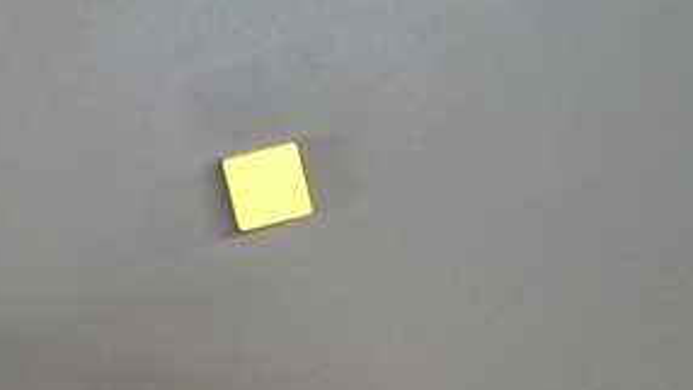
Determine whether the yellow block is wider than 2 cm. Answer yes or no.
yes

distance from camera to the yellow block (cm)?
62.9 cm

